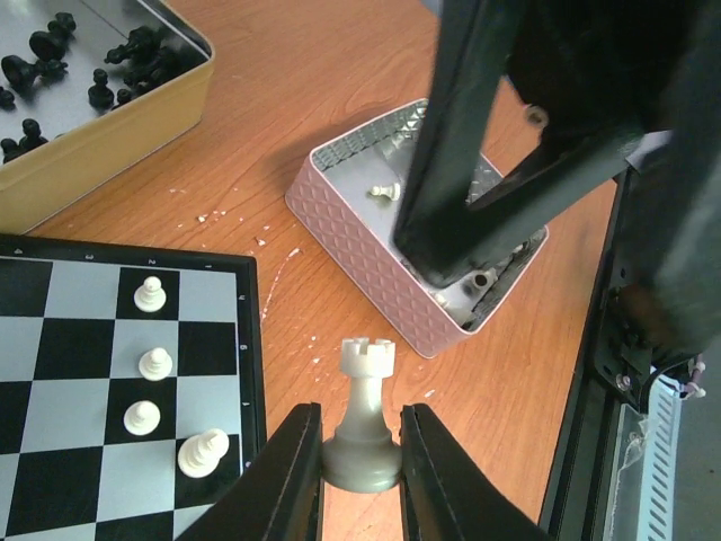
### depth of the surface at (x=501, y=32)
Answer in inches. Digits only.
3.3

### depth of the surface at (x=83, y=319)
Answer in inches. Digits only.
8.8

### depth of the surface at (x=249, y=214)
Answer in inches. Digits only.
12.6

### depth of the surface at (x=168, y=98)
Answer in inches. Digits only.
10.8

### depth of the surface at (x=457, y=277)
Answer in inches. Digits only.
3.4

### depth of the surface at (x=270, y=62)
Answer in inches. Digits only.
16.0

